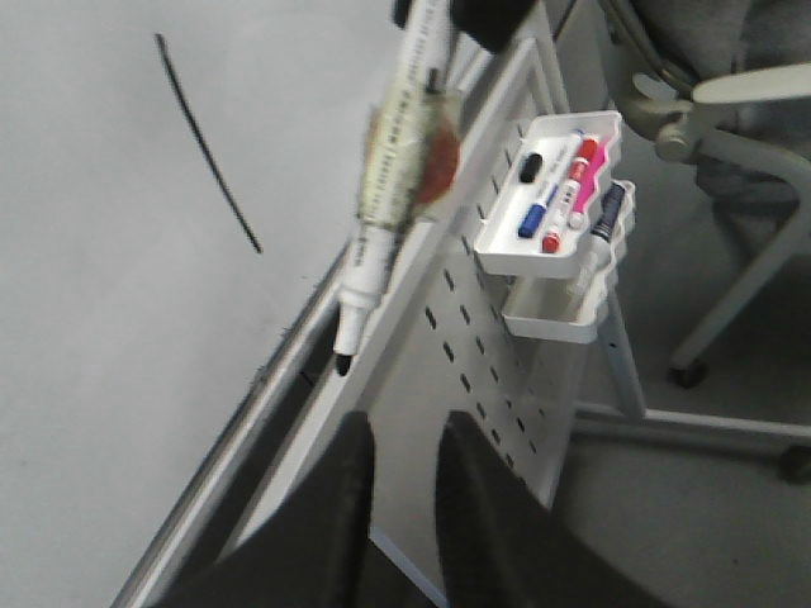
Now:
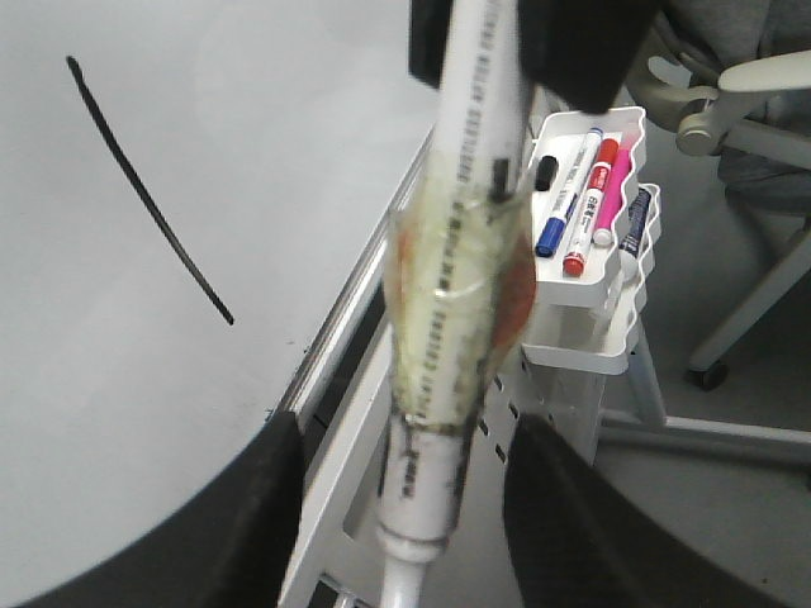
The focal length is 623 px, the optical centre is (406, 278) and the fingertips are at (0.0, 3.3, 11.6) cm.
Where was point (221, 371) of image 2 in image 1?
[250, 290]
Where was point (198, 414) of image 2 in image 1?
[232, 320]
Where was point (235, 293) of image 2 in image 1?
[263, 230]
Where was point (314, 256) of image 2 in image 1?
[325, 210]
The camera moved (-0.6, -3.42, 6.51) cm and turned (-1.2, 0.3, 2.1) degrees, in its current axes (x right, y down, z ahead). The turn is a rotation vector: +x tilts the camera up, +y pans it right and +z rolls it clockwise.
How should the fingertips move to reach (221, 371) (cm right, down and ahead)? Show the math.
Same point in image 1: (250, 290)
Lens distortion: small
Without the rotation = (250, 290) rotated by (1.2, -0.3, -2.1) degrees = (247, 283)
Shift in y = 283 - 371 = -88 px
Pixels from centre = 283 - 278 = 5 px
Depth = (focal length * move down - pixels from centre * move ahead) / shift = (623 * (-3.42) - 5 * 6.51) / (-88) = (-2130.66 - 32.55) / (-88) = -2163.21 / (-88) = 24.6 cm
Right of the camera = (x - centre x) * depth / focal length = (221 - 406) * 24.6 / 623 = -7.3 cm
Down from the camera = (y - centre y) * depth / focal length = (371 - 278) * 24.6 / 623 = 3.7 cm
From the fingertips = (right, down, depth) - fingertips = (-7.3, 3.7, 24.6) - (0.0, 3.3, 11.6) = (-7.3, 0.4, 13.0) cm
Would closing now pinch that exact spot? no
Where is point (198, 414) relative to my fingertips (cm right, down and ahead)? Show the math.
Same point in image 1: (232, 320)
Lens distortion: small
Without the rotation = (232, 320) rotated by (1.2, -0.3, -2.1) degrees = (230, 313)
Shift in y = 313 - 414 = -101 px
Pixels from centre = 313 - 278 = 35 px
Depth = (focal length * move down - pixels from centre * move ahead) / shift = (623 * (-3.42) - 35 * 6.51) / (-101) = (-2130.66 - 227.85) / (-101) = -2358.51 / (-101) = 23.4 cm
Right of the camera = (x - centre x) * depth / focal length = (198 - 406) * 23.4 / 623 = -7.8 cm
Down from the camera = (y - centre y) * depth / focal length = (414 - 278) * 23.4 / 623 = 5.1 cm
From the fingertips = (right, down, depth) - fingertips = (-7.8, 5.1, 23.4) - (0.0, 3.3, 11.6) = (-7.8, 1.8, 11.8) cm
Would closing now pinch that exact spot? no
